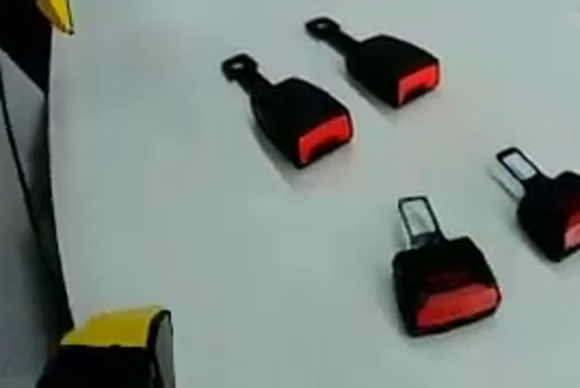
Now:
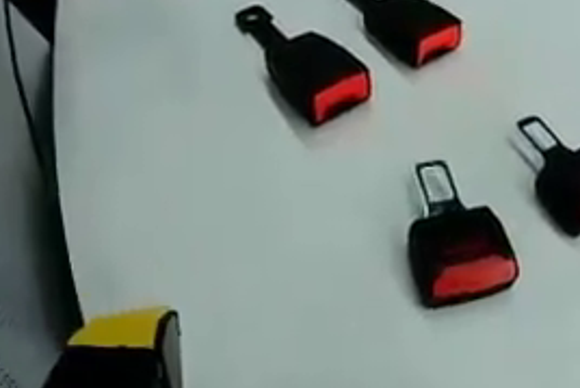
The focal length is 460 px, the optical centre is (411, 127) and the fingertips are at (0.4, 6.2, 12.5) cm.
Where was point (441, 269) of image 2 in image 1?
[425, 298]
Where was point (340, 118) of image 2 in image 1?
[324, 159]
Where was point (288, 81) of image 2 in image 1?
[274, 125]
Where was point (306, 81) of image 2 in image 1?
[290, 125]
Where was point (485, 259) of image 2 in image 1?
[467, 287]
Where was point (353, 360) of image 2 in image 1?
out of view
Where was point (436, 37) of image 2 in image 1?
[414, 77]
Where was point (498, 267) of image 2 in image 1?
[480, 295]
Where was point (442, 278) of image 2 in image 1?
[426, 308]
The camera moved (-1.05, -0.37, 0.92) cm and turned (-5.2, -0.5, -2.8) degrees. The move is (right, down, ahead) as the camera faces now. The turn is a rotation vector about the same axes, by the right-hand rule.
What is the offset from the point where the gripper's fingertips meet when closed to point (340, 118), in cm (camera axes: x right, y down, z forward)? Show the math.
In image 1: (324, 159)
Lens distortion: too large to triangulate
Depth ≈ 32.3 cm
Right of the camera = (x - centre x) * depth / focal length = (340 - 411) * 32.3 / 460 = -5.0 cm
Down from the camera = (y - centre y) * depth / focal length = (118 - 127) * 32.3 / 460 = -0.6 cm
Offset = (right, down, depth) - fingertips = (-5.0, -0.6, 32.3) - (0.4, 6.2, 12.5) = (-5.4, -6.8, 19.8) cm
Would the fingertips close on that exact spot? no
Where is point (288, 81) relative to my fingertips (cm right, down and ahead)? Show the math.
In image 1: (274, 125)
Lens distortion: too large to triangulate
Depth ≈ 30.3 cm
Right of the camera ≈ -8.3 cm
Down from the camera ≈ -3.1 cm
Offset = (right, down, depth) - fingertips = (-8.3, -3.1, 30.3) - (0.4, 6.2, 12.5) = (-8.7, -9.3, 17.8) cm
Would the fingertips close on that exact spot? no
